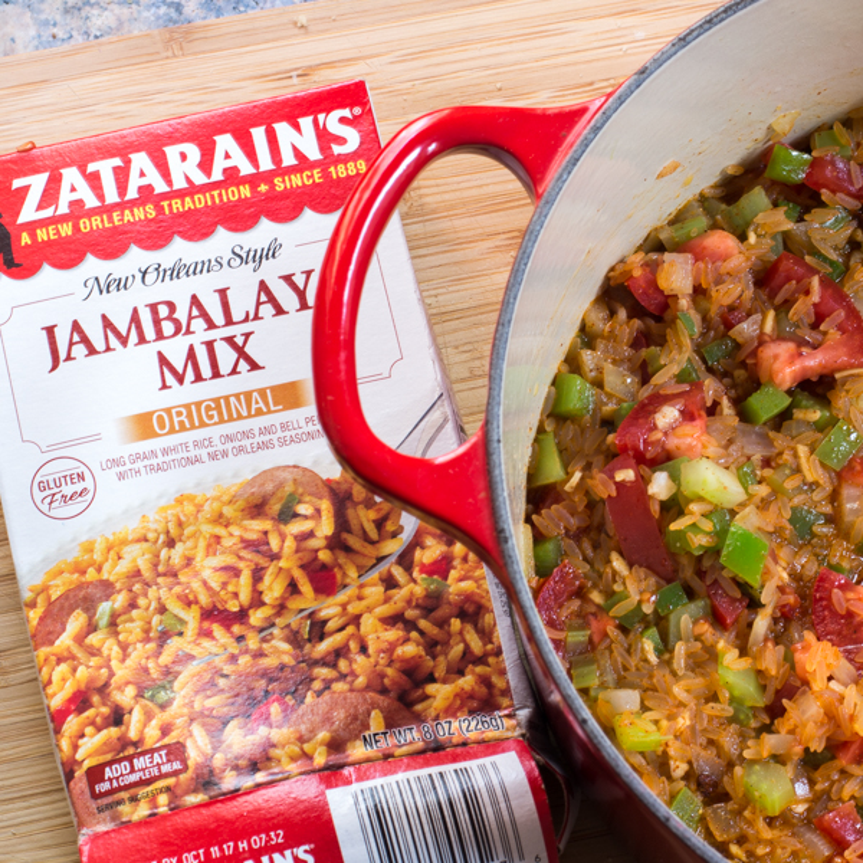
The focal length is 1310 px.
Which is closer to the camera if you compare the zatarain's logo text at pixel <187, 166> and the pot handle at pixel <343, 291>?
pot handle
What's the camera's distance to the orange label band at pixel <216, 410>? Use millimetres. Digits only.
308
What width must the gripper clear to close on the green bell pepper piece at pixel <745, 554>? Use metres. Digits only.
0.010
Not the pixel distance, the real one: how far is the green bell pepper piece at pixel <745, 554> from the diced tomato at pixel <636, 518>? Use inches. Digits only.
0.9
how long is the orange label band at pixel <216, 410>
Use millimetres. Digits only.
45
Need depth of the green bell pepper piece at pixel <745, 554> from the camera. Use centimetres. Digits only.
26.1
